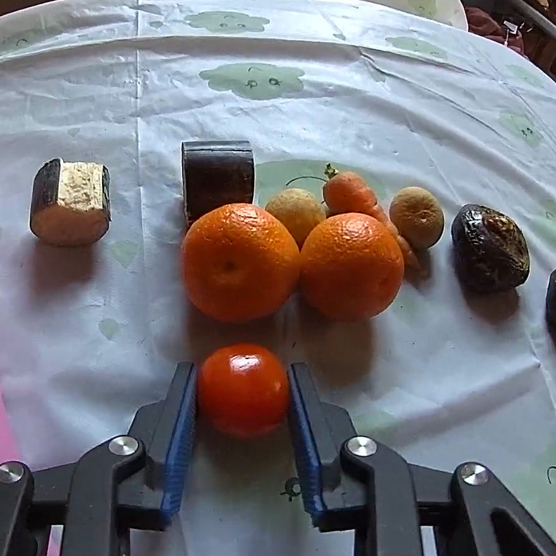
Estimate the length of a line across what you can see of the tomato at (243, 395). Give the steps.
Actual size ≈ 3.0 cm
Opposite edges: (241, 343), (245, 439)
Size in pixels = sqrt((245 - 241)^2 + (439 - 343)^2) = 96 px
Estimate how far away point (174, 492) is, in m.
0.07
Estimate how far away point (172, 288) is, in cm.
14.4
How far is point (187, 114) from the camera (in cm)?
19.7
